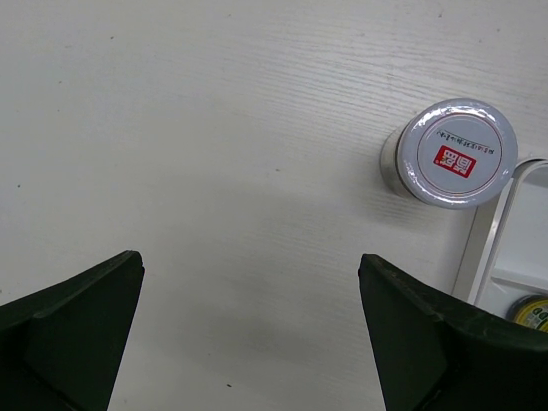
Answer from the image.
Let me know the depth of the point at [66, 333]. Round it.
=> 4 inches
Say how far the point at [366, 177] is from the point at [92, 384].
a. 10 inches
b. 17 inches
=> a. 10 inches
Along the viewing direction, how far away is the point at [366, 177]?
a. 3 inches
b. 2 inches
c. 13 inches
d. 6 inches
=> c. 13 inches
